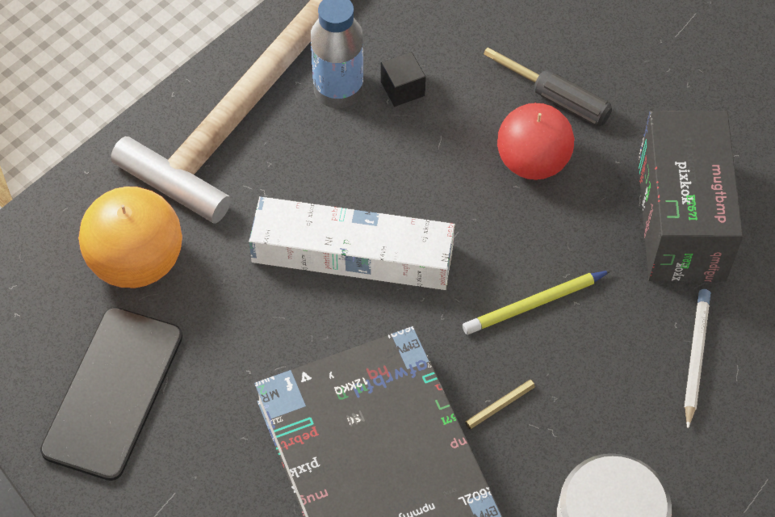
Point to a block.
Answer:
[403,79]

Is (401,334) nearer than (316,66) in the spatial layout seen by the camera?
Yes

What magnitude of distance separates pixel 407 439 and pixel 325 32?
361 mm

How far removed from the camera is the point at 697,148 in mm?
1360

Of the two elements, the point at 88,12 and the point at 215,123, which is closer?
the point at 215,123

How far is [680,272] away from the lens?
1368 mm

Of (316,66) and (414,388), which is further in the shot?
(316,66)

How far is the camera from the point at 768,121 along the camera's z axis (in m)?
1.47

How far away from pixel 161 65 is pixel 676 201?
1.46 meters

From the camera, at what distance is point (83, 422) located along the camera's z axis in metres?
1.30

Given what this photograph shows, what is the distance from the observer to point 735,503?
128.1 cm

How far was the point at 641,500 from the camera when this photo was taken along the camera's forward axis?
4.084ft

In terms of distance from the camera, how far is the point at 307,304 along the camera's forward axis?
1.37m

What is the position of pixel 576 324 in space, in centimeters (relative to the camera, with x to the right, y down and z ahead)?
(15.7, 5.5, 136.1)

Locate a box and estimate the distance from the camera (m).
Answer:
(352,243), 1.357 m

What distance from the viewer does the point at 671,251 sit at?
133.9cm

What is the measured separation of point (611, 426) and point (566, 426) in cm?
3.6

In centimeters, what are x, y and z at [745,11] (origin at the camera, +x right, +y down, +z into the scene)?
(33.4, -23.0, 152.8)

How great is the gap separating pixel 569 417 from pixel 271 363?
24.6cm
